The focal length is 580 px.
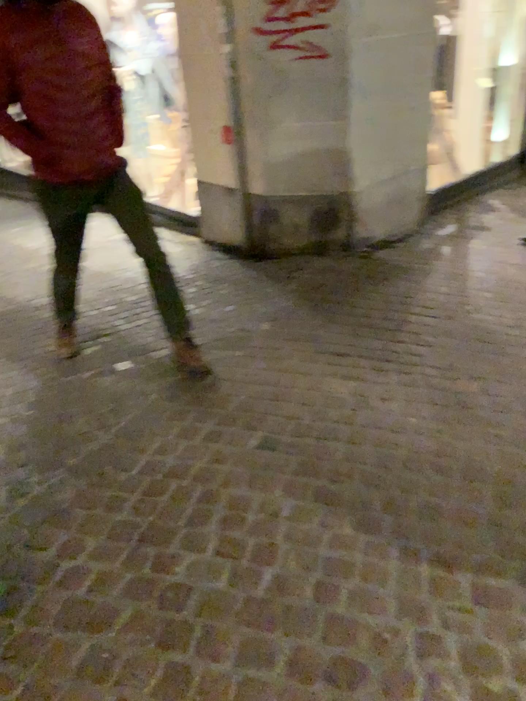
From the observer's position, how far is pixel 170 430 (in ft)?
7.42

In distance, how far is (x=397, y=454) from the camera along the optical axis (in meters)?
2.04

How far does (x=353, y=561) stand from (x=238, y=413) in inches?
33.8

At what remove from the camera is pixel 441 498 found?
1.83 meters

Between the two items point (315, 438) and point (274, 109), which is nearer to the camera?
point (315, 438)

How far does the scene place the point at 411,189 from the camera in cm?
433

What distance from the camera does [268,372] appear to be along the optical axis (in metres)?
2.62

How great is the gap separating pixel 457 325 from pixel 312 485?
142 centimetres

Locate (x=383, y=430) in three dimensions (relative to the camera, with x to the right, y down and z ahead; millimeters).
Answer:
(459, 328, 2174)

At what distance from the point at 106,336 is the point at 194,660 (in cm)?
208

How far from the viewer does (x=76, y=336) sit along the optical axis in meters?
3.18

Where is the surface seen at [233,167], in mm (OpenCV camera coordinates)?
(-213, -1293, 4238)

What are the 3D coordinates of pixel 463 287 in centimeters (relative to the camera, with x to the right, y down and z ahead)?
(119, -33, 340)

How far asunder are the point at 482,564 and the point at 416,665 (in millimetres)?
374

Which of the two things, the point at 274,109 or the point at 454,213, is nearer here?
the point at 274,109

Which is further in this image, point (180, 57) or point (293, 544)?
point (180, 57)

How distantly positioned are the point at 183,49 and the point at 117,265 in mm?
1658

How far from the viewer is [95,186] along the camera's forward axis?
247 cm

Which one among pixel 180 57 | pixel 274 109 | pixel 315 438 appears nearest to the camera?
pixel 315 438

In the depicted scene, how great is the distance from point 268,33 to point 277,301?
1672mm

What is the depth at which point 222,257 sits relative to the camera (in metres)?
4.36

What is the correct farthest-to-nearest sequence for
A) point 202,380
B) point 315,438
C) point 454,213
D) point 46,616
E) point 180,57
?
point 454,213, point 180,57, point 202,380, point 315,438, point 46,616

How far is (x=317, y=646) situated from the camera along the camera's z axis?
4.54ft
